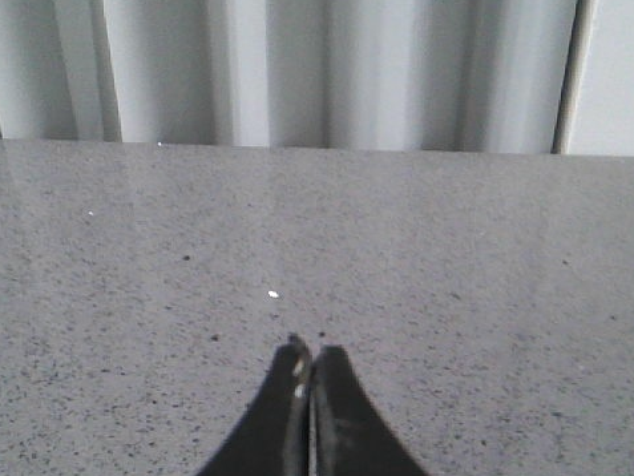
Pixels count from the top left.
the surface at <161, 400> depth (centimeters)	31.9
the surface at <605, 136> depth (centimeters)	59.2
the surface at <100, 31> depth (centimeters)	60.2
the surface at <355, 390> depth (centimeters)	9.5
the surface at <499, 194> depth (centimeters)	52.8
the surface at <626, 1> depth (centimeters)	53.5
